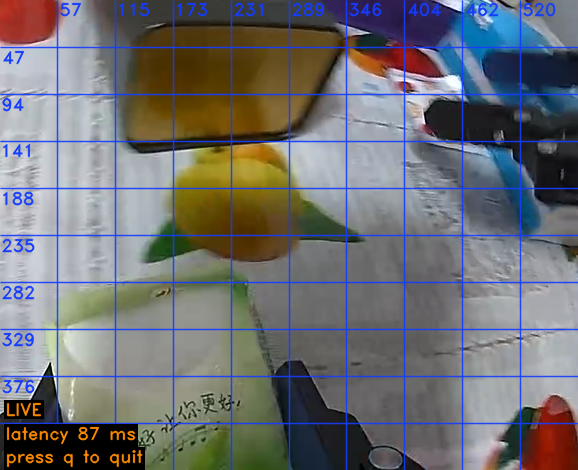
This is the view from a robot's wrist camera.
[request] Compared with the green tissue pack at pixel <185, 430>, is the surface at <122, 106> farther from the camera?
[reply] yes
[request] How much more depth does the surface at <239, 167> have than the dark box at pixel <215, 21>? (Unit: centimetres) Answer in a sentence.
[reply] The depth gap between the dark box at pixel <215, 21> and the farther surface at <239, 167> is 5.5 centimeters.
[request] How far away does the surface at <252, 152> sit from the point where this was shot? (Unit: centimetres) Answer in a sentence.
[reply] Along the camera's viewing axis, the surface at <252, 152> is 19.2 centimeters out.
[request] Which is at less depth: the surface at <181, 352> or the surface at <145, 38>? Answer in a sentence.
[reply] The nearer to the camera, of the surface at <181, 352> and the surface at <145, 38>, is the surface at <181, 352>.
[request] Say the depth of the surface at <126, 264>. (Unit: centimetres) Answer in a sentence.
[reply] The surface at <126, 264> lies at roughly 14.3 centimeters from the camera.
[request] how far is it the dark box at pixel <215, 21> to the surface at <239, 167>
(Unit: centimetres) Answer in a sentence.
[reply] The dark box at pixel <215, 21> and the surface at <239, 167> are 6.7 centimeters apart.
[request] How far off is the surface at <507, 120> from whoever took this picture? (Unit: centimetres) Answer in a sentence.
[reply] The camera sees the surface at <507, 120> at a depth of 16.1 centimeters.
